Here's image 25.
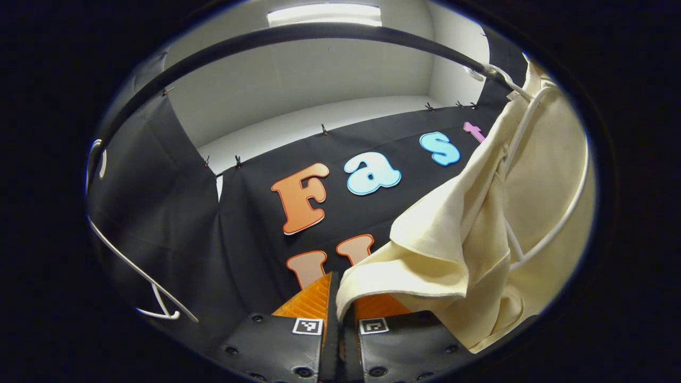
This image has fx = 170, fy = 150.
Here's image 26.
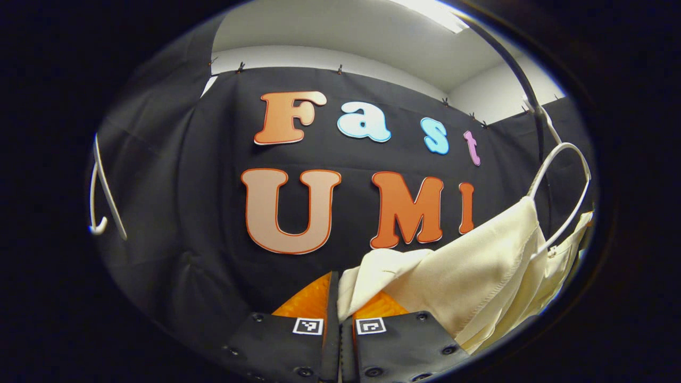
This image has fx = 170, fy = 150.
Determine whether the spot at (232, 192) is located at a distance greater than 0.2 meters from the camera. yes
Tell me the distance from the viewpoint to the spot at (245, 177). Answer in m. ~0.487 meters
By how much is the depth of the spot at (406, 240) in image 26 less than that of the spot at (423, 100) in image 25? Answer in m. 1.227 meters
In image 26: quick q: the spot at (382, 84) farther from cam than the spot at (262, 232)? yes
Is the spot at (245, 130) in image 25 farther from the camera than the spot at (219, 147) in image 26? yes
